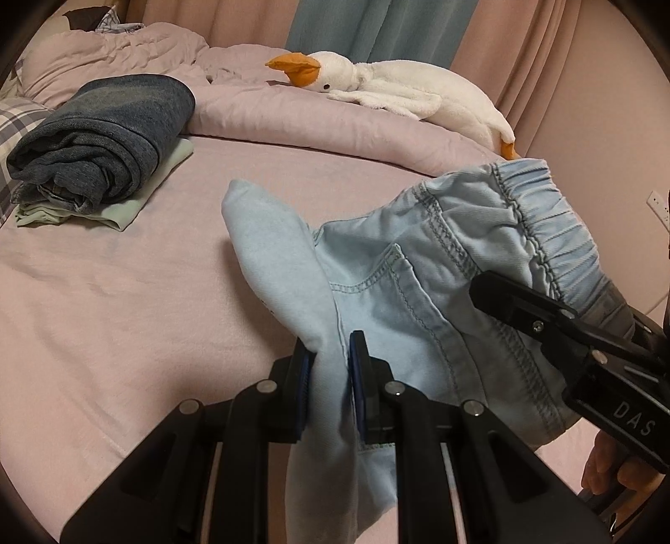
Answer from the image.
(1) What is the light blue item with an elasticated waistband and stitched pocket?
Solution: It is a pair of light blue denim pants.
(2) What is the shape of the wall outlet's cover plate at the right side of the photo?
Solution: The cover plate is rectangular.
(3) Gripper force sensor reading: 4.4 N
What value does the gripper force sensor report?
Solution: The gripper force sensor reports 4.4 N.
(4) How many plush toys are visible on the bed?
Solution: There is one plush toy visible on the bed.
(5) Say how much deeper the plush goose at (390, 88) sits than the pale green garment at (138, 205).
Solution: 11.9 inches
